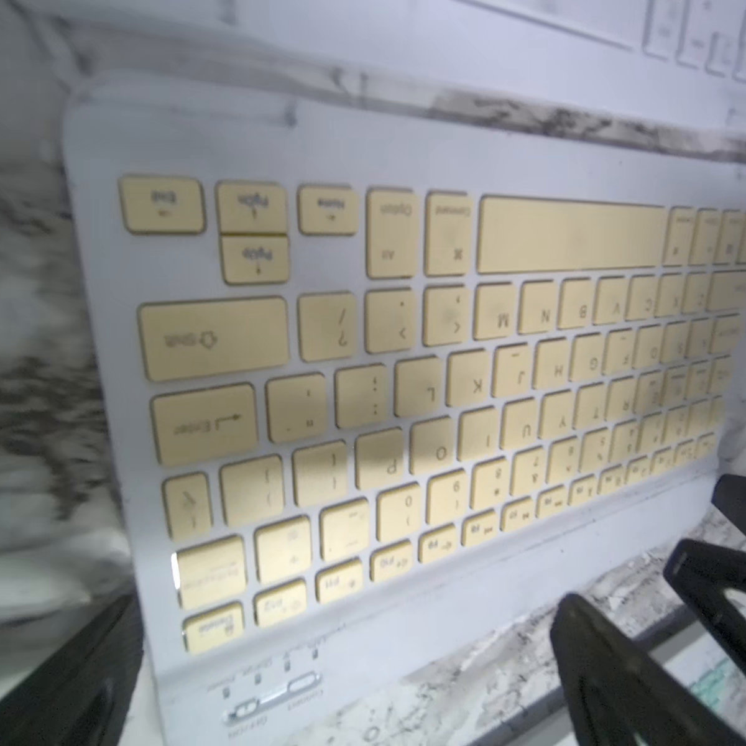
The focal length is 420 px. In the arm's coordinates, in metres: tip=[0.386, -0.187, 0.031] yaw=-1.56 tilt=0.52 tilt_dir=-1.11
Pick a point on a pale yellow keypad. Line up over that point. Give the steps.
Pale yellow keypad: at (161, 200)
Spot straight below the gripper: (313, 571)
Offset right in the image ~ -0.029 m
Offset up in the image ~ 0.083 m
Image right, in the arm's axes = (cos(yaw), sin(yaw)) = (cos(-1.56), sin(-1.56)) = (0.011, -1.000)
Image up, in the arm's axes = (-sin(yaw), cos(yaw)) = (1.000, 0.011)
Move = offset right * image right + offset up * image up = -0.029 * (0.011, -1.000) + 0.083 * (1.000, 0.011) = (0.083, 0.030) m
Target = tip + move = (0.386, -0.187) + (0.083, 0.030) = (0.469, -0.157) m
Length of the move = sqrt(0.083**2 + 0.030**2) = 0.088 m
Lined up before moving (within 0.02 m)? 0.088 >= 0.02, so no
